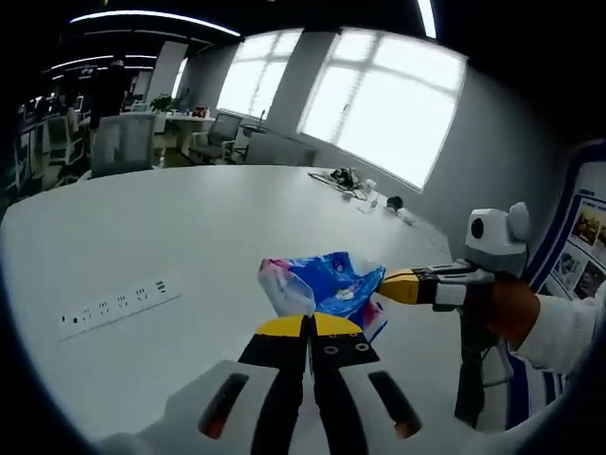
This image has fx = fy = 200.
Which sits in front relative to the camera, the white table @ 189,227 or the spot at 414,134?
white table @ 189,227
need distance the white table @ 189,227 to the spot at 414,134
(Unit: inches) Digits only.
83.9
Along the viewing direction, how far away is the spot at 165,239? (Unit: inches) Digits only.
14.2
